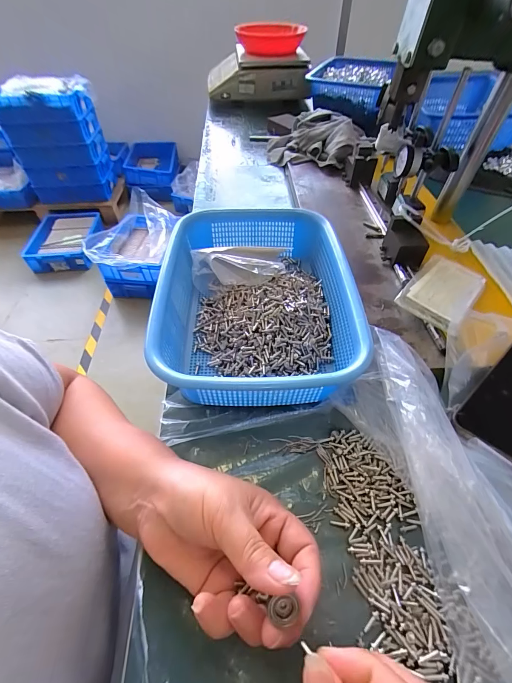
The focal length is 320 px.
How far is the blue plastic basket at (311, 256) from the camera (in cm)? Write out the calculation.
Edges: (144, 338), (372, 338)
True size ≈ 26.7 cm
Apparent size = 372 - 144 = 228 px
Depth = focal length · true size / apparent size = 320 · 26.7 / 228 = 37.5 cm
